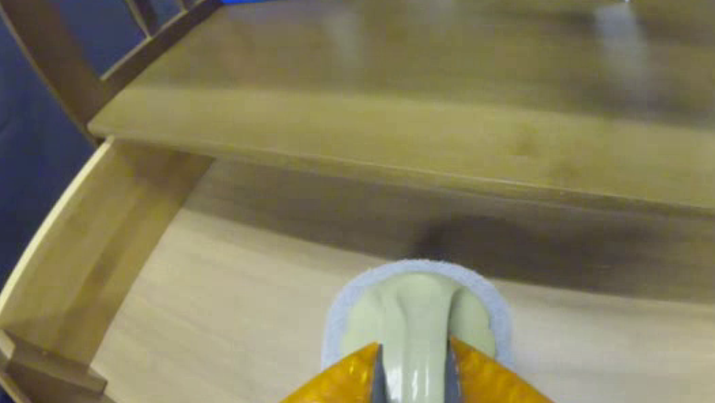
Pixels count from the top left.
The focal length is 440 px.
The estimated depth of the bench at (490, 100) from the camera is 19.8 cm.
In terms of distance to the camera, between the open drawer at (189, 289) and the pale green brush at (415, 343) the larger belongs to the open drawer.
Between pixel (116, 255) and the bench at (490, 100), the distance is 30.6 cm.
